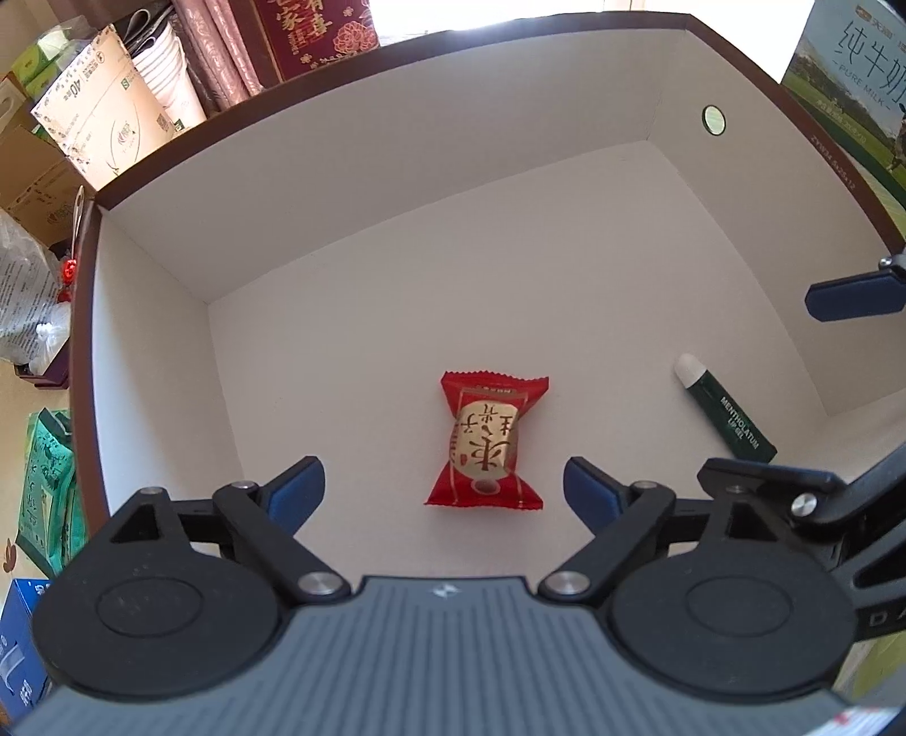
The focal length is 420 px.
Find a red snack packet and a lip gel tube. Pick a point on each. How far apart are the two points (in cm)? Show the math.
Red snack packet: pixel (488, 405), depth ~ 17.1 cm
Lip gel tube: pixel (747, 443), depth ~ 17.8 cm
Gap across the image ~ 14.3 cm
Depth gap = 17.8 - 17.1 = 0.7 cm
Total distance = sqrt(gap across the image**2 + depth gap**2) = sqrt(14.3**2 + 0.7**2) = 14.3 cm
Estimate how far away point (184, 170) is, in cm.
14.6
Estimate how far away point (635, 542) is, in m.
0.07
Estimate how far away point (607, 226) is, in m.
0.22
